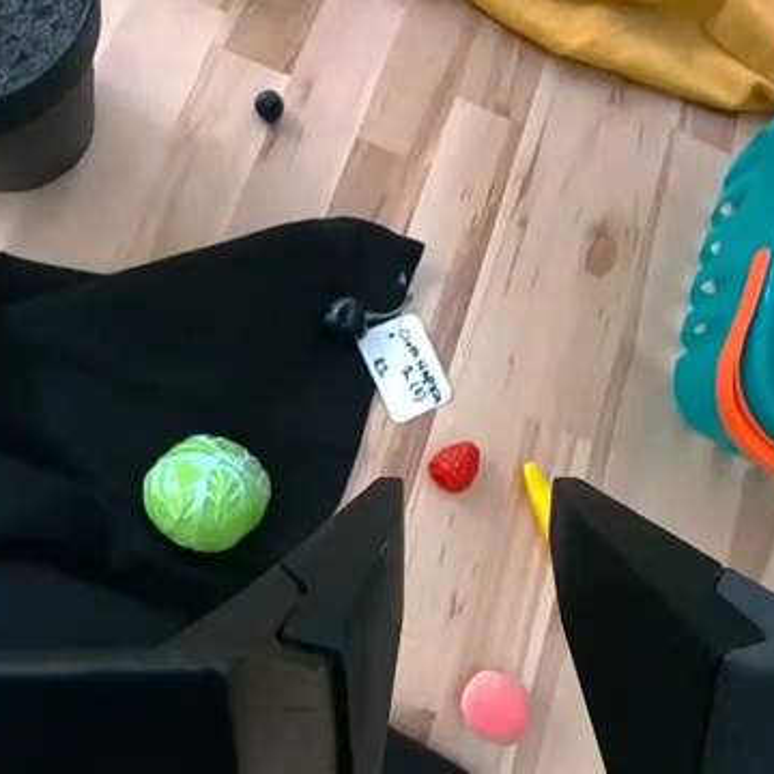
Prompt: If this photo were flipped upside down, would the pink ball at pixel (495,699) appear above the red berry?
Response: yes

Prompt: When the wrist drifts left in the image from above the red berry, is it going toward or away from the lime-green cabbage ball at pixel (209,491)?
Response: toward

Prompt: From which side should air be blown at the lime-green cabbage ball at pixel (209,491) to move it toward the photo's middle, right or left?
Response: left

